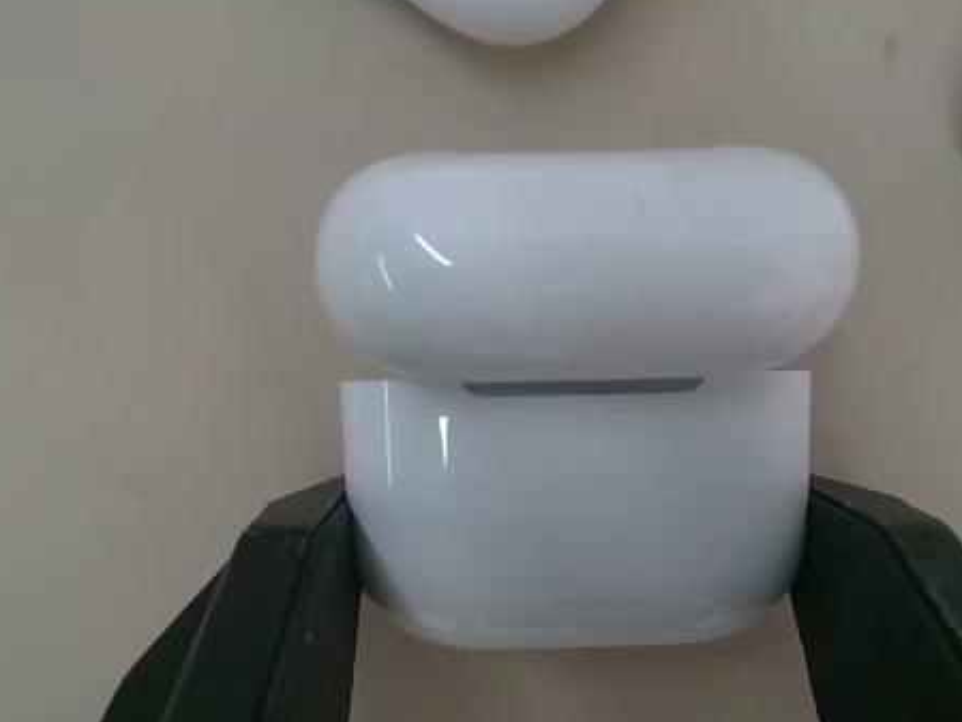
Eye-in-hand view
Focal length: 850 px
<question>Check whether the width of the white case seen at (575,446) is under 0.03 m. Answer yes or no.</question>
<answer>no</answer>
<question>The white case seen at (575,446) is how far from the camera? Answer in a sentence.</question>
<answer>Looking through the camera, the white case seen at (575,446) is about 8.4 cm away.</answer>
